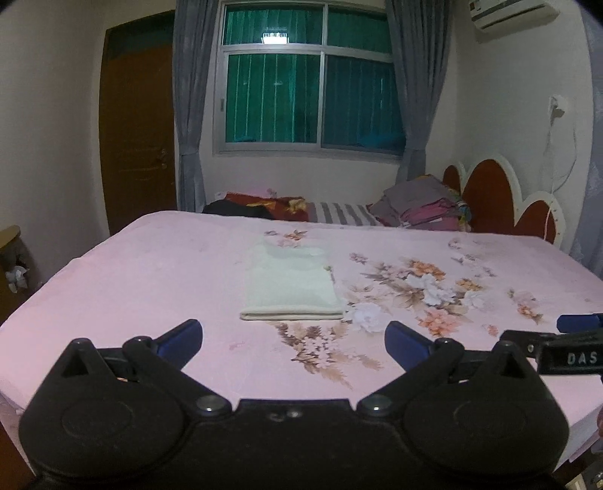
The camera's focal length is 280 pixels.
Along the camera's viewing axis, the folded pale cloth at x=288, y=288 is 51.4 cm out.
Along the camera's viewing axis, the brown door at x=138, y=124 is 188.0 cm out.
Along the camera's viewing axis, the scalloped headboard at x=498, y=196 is 138.6 cm out.
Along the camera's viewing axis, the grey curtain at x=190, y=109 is 178.0 cm out.
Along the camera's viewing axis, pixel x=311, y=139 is 210.5 cm out.
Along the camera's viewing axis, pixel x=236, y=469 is 4.0 cm out.
